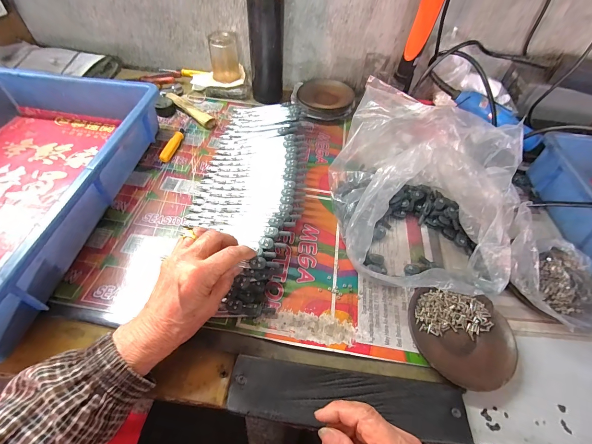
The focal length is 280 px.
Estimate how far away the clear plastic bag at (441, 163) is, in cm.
39.5
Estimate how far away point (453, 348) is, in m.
0.299
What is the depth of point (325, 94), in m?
0.584
